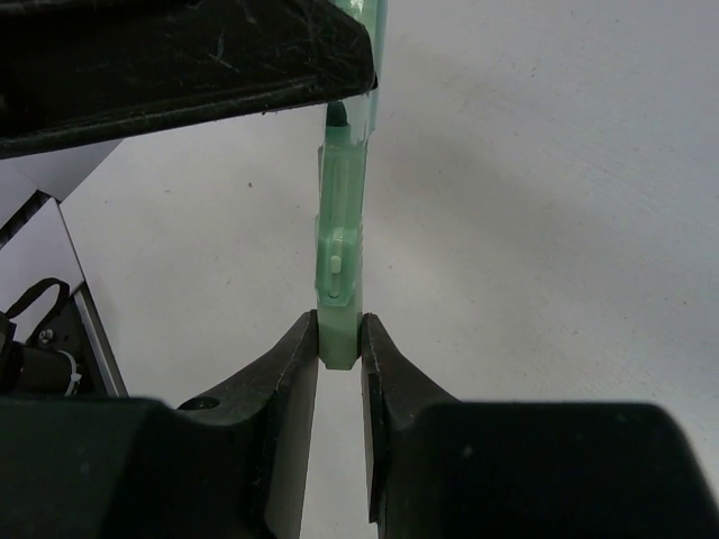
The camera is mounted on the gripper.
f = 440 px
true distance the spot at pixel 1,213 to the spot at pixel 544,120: 68 cm
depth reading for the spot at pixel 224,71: 9 cm
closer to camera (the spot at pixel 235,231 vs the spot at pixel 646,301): the spot at pixel 646,301
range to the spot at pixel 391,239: 34 cm
